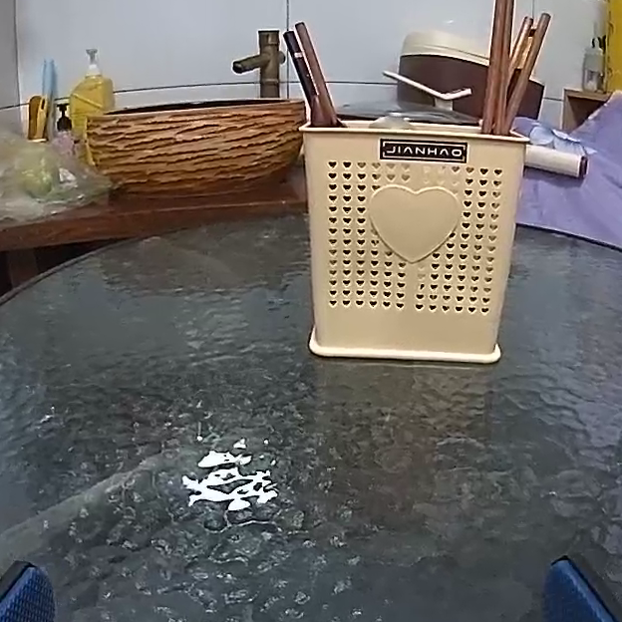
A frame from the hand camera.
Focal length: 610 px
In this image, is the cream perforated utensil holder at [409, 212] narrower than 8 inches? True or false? true
